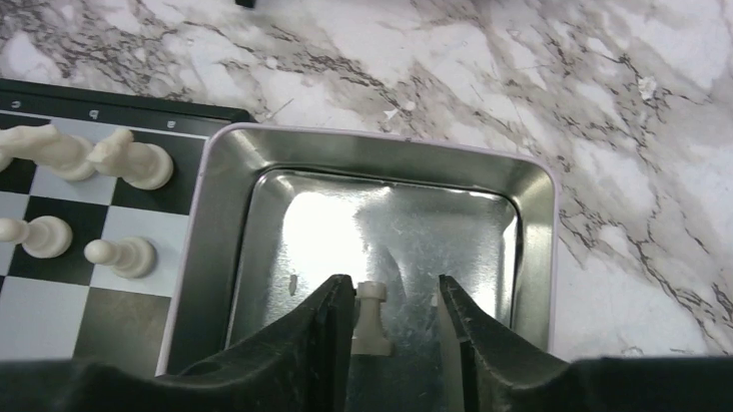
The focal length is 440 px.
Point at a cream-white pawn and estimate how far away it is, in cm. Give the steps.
Position in the image: (42, 236)
Opposite edges: (29, 221), (30, 254)
Apparent size = sqrt((30 - 29)^2 + (254 - 221)^2) = 33 px
Physical size: about 1.2 cm
Distance = focal length * physical size / apparent size = 440 * 1.2 / 33 = 16.0 cm
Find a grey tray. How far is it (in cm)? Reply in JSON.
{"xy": [393, 211], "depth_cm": 18.4}
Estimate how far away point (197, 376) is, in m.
0.066
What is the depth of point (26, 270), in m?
0.163
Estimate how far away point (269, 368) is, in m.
0.072
